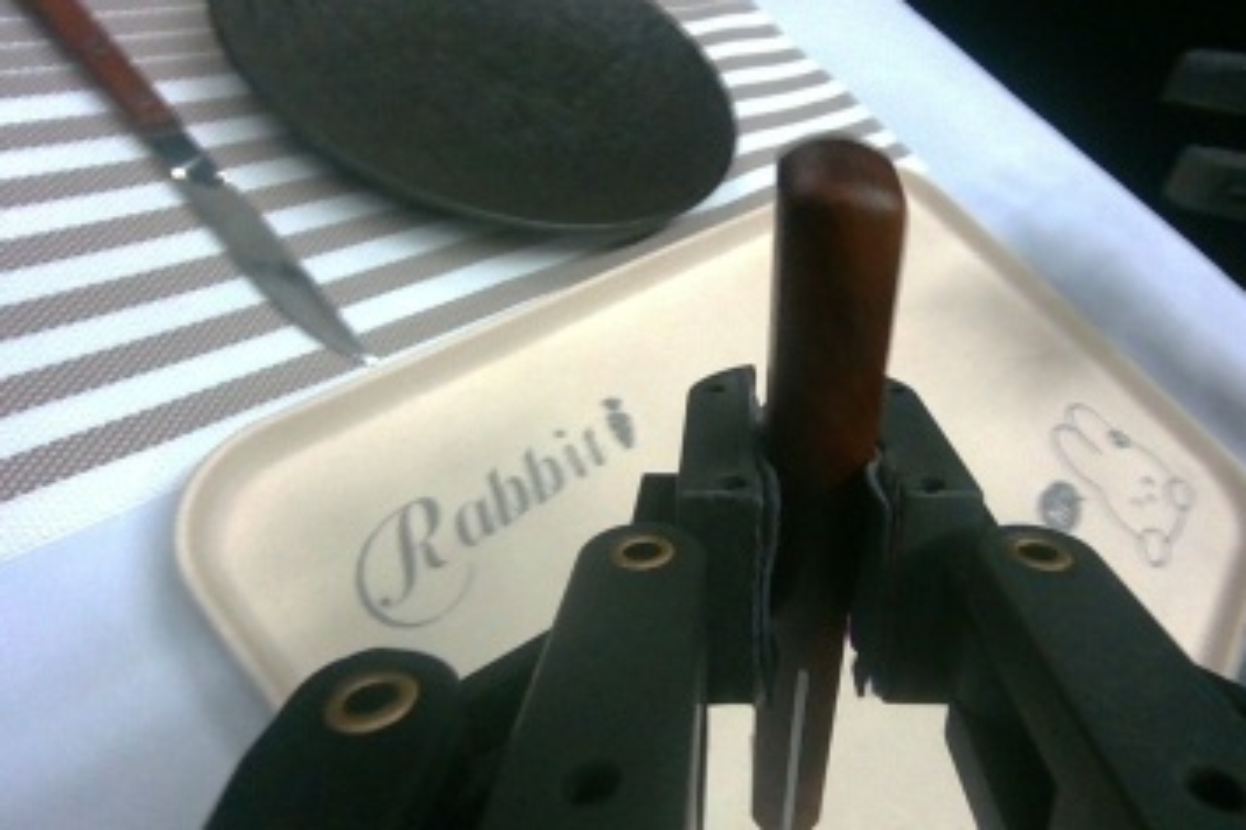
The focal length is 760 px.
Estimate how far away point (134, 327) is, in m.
0.210
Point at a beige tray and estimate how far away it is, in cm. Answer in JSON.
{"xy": [393, 516], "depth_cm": 20.8}
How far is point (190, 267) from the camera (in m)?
0.227
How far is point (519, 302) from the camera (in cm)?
26.9
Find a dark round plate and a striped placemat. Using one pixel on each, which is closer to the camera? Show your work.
Dark round plate: at (519, 103), depth: about 32.0 cm
Striped placemat: at (145, 355), depth: about 20.8 cm
Depths: 20.8 < 32.0
Closer to the camera: striped placemat
